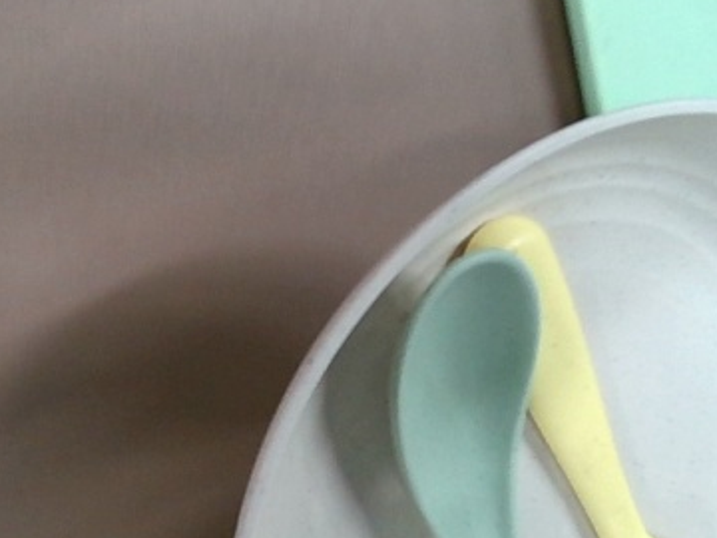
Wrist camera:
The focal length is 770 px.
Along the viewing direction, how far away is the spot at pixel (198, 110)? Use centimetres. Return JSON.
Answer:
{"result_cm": 23.6}
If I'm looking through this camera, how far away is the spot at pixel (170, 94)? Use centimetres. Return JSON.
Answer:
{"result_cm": 23.2}
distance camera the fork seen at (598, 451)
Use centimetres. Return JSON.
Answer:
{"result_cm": 19.0}
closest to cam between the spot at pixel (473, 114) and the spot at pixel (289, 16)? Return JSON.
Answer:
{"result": "spot at pixel (289, 16)"}
